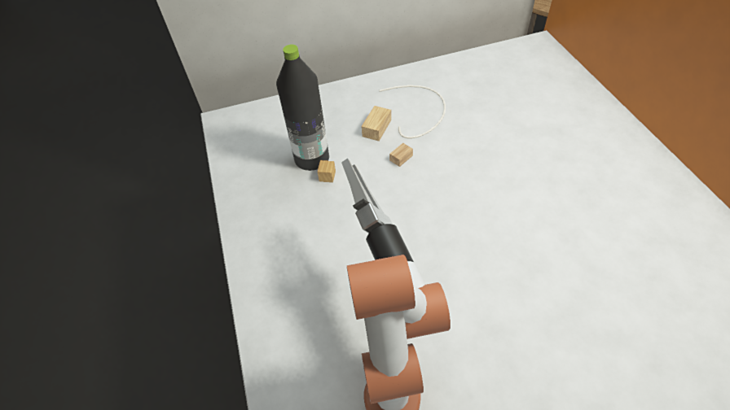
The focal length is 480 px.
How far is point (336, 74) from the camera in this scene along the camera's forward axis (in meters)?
1.508

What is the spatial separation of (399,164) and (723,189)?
0.705m

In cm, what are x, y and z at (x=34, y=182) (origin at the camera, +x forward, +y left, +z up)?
(211.7, 145.7, 9.9)

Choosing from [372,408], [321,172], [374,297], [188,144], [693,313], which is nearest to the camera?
[374,297]

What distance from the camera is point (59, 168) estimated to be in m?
2.162

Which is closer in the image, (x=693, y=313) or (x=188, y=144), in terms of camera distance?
(x=693, y=313)

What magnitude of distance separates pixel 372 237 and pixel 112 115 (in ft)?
6.916

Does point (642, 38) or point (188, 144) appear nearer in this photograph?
point (642, 38)

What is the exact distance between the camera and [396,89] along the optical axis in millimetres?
1343

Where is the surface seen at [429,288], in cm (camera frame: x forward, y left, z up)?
(70.4, -9.5, -12.2)

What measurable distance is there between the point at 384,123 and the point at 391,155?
0.107 m

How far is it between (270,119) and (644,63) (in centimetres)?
94.4

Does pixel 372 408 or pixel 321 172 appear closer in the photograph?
pixel 372 408

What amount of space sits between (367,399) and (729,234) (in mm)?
823

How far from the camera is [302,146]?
43.53 inches

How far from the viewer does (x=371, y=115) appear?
122.8cm

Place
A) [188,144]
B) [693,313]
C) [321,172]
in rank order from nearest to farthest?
[693,313] < [321,172] < [188,144]

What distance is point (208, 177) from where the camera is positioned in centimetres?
208.2

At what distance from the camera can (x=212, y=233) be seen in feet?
6.214

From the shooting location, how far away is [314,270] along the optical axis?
994 mm

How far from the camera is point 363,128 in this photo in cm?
120.8

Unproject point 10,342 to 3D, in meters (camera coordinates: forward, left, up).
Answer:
(1.649, 1.216, -0.475)

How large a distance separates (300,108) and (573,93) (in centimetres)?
76.2
